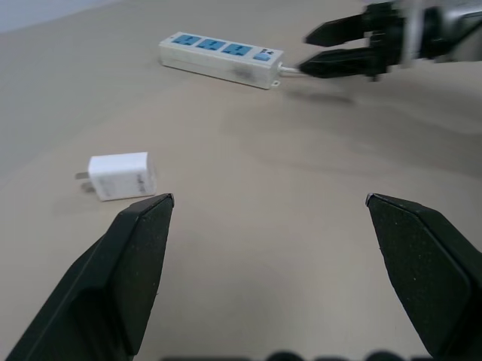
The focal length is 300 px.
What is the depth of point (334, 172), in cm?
28.2
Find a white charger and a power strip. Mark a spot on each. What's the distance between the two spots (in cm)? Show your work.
White charger: pixel (117, 176), depth ≈ 23.0 cm
Power strip: pixel (242, 63), depth ≈ 37.6 cm
Gap across the image ≈ 17.5 cm
Depth gap = 37.6 - 23.0 = 14.6 cm
Total distance = √(gap across the image² + depth gap²) = √(17.5² + 14.6²) = 22.8 cm
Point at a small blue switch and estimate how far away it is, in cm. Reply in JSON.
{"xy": [263, 56], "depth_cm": 38.2}
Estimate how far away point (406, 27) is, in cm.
27.7
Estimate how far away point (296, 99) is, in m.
0.371
